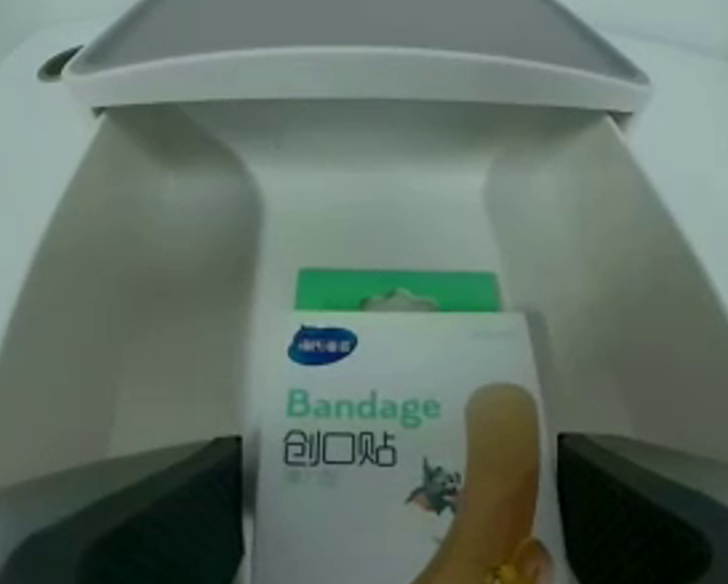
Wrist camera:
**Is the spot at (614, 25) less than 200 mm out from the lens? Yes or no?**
no

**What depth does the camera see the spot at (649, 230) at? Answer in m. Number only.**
0.101

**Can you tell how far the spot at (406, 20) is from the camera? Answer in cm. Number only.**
12.1

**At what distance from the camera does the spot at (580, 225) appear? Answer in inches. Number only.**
5.3

